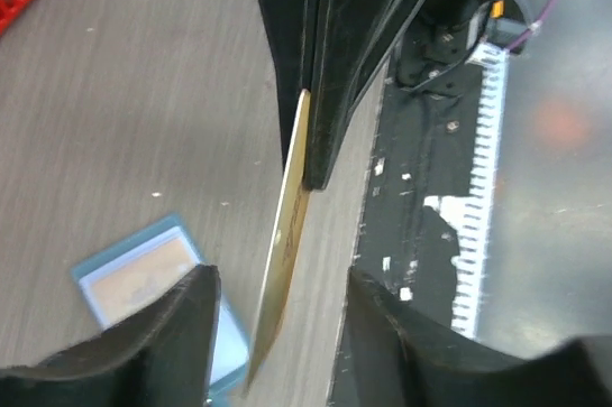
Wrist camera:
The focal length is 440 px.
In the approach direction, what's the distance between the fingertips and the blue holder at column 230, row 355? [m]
Along the tool axis, the blue holder at column 230, row 355 sits beyond the tool tip by 0.068m.

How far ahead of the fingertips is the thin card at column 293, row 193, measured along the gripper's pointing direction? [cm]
The forward distance from the fingertips along the gripper's axis to the thin card at column 293, row 193 is 0.8cm.

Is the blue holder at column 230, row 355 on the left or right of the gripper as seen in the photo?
Compared with the jaws, the blue holder at column 230, row 355 is off to the left.

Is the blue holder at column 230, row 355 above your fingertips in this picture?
No.

